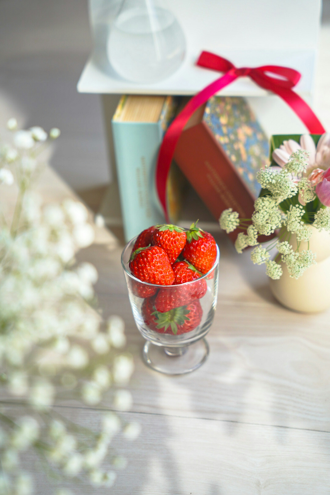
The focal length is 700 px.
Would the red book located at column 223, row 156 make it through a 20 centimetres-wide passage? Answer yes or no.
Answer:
yes
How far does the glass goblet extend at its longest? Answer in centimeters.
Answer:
approximately 11.1 centimetres
